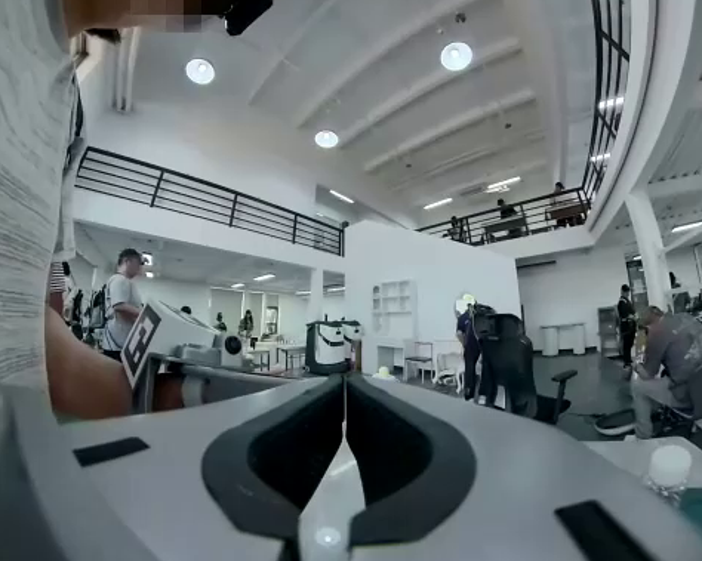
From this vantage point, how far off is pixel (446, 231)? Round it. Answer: 6.1 m
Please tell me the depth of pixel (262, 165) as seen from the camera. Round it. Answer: 4.7 m
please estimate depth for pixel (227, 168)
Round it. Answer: 4.1 m
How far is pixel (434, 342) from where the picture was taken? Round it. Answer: 4.1 m
